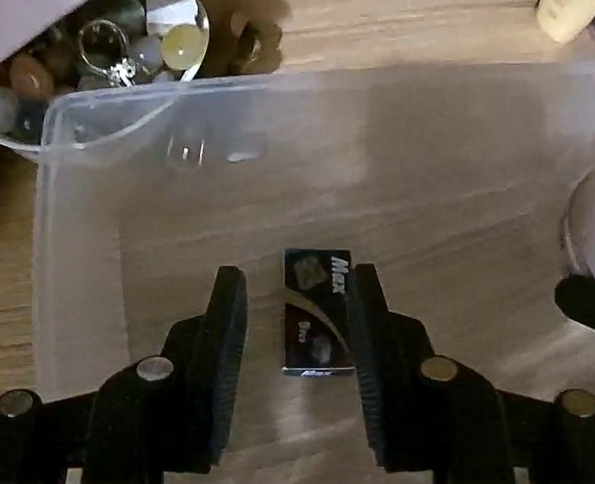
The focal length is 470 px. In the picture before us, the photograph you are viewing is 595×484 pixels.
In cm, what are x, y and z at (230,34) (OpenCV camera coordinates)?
(-3.1, -9.3, 19.6)

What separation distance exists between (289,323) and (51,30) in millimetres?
136

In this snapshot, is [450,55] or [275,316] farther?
[450,55]

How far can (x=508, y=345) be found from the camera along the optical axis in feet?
0.61

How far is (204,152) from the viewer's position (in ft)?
0.53

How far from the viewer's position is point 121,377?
77mm

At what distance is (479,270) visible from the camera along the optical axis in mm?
200

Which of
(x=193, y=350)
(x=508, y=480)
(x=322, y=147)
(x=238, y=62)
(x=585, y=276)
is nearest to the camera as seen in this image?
(x=508, y=480)

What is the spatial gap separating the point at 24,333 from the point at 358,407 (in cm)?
13.2

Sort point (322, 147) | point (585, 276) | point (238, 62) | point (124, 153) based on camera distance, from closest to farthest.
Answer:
1. point (585, 276)
2. point (124, 153)
3. point (322, 147)
4. point (238, 62)

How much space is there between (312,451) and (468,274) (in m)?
0.10

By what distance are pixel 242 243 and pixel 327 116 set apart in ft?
0.21

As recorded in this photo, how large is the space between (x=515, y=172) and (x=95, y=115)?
20.1cm

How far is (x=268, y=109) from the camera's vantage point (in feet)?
0.47

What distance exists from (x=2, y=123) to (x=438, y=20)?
267mm

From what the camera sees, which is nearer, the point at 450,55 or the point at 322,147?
the point at 322,147

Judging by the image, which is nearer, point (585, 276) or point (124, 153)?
point (585, 276)

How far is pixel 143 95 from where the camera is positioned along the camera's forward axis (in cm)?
12.9

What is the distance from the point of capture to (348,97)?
146 mm

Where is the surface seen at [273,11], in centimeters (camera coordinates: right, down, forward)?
(-1.4, -13.0, 24.4)

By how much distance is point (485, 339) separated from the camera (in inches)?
7.34

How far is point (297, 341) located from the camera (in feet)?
0.55

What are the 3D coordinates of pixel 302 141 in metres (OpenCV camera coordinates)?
(0.002, -0.036, 0.166)
